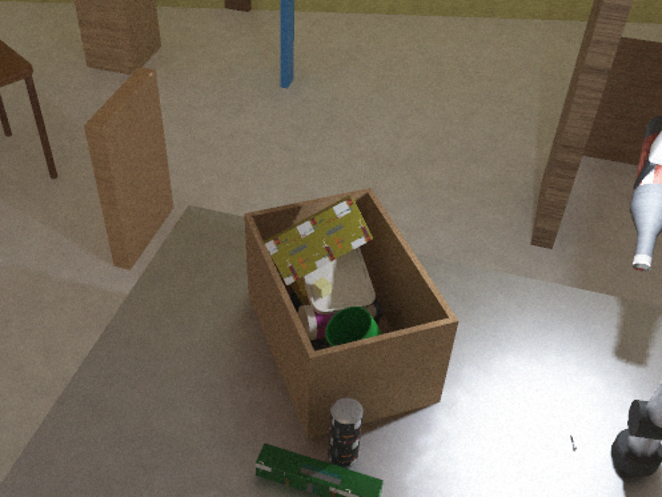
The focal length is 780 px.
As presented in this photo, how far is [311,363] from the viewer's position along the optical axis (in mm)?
1230

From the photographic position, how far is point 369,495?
124.3cm

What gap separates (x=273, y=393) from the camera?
1.438 meters

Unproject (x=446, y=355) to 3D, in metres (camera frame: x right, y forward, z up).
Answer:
(0.200, 1.348, -0.184)

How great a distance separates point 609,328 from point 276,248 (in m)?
0.704

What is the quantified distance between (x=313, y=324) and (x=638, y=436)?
57.5 cm

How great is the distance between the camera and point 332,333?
1383 millimetres

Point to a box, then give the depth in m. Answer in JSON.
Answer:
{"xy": [317, 240], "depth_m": 1.434}

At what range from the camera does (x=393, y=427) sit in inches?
54.87

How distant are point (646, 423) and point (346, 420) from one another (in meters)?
0.483

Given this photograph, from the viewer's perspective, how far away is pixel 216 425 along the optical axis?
137.7cm

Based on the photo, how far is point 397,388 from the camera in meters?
1.362

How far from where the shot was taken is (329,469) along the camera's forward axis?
1.274 m

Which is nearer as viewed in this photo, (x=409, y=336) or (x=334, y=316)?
(x=409, y=336)

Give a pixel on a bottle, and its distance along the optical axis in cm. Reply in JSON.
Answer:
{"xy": [654, 195], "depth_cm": 143.0}

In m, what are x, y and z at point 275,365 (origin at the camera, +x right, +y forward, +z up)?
(-0.108, 1.489, -0.226)

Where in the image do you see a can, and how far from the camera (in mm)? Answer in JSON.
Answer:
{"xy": [344, 432], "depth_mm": 1253}

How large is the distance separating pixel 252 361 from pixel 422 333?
37.7cm
